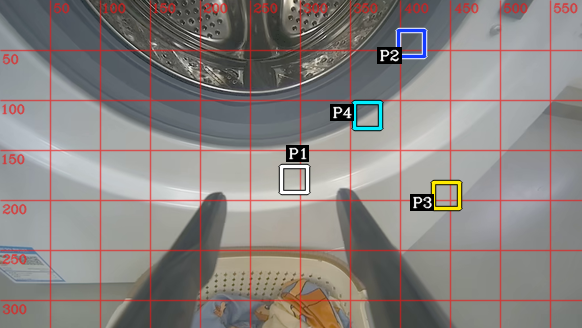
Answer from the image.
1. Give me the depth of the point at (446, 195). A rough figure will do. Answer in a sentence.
The point at (446, 195) appears at a camera distance of 0.34 meters.
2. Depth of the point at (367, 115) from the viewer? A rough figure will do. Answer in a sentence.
The range from the camera to the point at (367, 115) is 0.25 meters.
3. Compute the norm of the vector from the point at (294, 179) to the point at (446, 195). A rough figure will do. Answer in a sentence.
A string stretched from the point at (294, 179) to the point at (446, 195) would measure 0.19 meters.
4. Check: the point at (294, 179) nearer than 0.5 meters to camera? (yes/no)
yes
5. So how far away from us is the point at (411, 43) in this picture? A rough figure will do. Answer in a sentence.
From where the picture was taken, the point at (411, 43) is about 0.21 meters away.
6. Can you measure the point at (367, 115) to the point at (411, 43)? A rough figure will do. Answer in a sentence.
As the crow flies, the point at (367, 115) to the point at (411, 43) is 0.07 meters.
